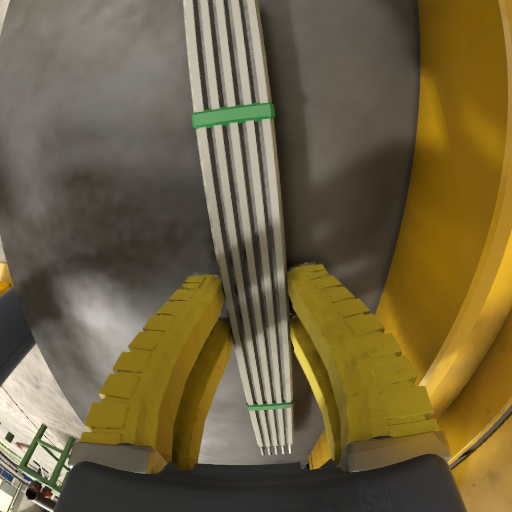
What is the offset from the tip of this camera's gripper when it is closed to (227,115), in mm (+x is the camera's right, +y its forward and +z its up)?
(-13, -49, 85)

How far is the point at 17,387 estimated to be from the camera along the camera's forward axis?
171.1 cm

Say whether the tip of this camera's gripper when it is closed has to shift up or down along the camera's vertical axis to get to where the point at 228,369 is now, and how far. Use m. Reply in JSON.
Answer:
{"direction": "down", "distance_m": 0.058}

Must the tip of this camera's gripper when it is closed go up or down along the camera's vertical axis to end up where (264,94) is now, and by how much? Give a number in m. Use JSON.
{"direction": "up", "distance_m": 0.094}

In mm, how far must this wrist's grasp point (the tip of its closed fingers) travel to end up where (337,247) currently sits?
57

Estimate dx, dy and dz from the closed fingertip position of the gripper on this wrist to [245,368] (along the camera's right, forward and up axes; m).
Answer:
(-0.008, 0.005, -0.040)

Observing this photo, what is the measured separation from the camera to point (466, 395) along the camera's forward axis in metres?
0.18

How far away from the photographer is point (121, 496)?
0.108ft

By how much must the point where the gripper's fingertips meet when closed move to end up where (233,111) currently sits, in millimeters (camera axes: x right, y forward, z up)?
(-10, -50, 87)

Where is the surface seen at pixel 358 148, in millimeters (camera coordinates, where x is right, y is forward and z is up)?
(54, 124, 57)

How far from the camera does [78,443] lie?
0.04 meters

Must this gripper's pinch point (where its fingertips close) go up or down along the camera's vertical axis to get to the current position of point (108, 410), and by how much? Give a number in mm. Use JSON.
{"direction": "down", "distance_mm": 16}

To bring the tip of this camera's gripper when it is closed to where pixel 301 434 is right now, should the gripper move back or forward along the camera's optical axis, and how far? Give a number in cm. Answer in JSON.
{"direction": "forward", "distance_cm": 8.4}

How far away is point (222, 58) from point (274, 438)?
259 millimetres

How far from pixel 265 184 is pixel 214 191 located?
0.072 ft

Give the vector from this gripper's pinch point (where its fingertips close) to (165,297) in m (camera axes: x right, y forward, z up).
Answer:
(-0.060, 0.017, 0.002)

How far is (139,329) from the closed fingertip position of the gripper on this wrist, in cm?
9.4

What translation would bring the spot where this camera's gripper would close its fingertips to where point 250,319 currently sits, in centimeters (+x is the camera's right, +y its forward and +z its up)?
(-0.4, -0.9, -0.5)

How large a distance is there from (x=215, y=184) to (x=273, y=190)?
25 millimetres

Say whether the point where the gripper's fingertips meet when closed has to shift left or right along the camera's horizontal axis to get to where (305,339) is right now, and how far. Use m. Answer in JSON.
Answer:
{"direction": "right", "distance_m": 0.024}
